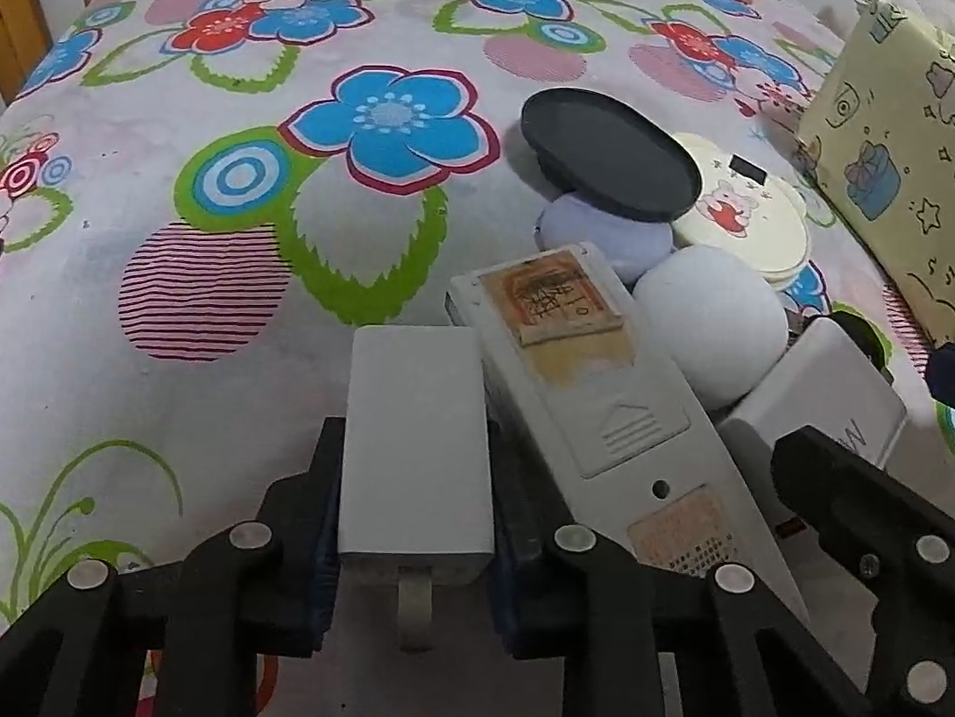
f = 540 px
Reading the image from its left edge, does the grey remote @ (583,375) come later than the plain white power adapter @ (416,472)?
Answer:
Yes.
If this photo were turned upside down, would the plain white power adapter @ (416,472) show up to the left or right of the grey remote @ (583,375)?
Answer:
Right.
